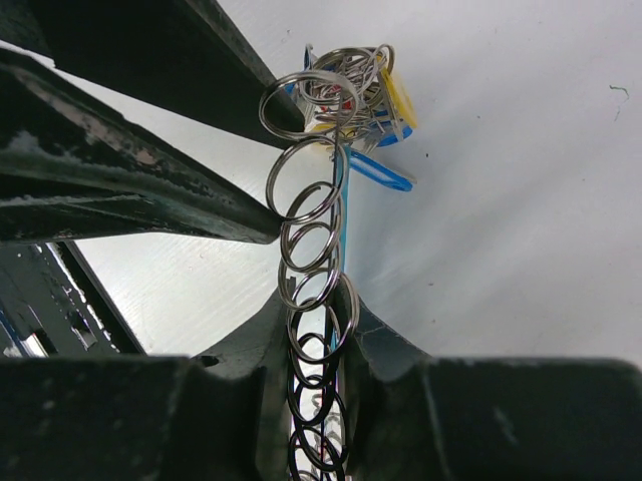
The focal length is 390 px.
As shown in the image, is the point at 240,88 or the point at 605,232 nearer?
the point at 240,88

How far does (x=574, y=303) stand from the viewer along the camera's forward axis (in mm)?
203

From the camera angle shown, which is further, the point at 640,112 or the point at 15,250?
the point at 15,250

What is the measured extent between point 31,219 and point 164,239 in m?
0.165

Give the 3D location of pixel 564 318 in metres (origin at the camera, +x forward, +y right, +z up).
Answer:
(0.204, 0.128, -0.040)

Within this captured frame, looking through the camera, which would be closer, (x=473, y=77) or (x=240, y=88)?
(x=240, y=88)

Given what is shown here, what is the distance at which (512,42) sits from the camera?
0.204 meters

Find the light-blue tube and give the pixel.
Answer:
(344,205)

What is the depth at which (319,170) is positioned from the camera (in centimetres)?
22.3

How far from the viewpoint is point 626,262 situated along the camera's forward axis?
0.198 m

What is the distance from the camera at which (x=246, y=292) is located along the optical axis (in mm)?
235

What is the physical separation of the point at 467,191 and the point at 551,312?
7.7 centimetres

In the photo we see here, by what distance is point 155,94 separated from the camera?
0.307 feet

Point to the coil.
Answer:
(306, 200)

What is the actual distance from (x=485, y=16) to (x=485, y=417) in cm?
23.2

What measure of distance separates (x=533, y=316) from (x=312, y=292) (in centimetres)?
11.9

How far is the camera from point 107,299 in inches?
9.92

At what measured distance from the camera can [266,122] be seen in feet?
0.300

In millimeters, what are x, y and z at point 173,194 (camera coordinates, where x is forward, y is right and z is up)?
(67, -26, 8)
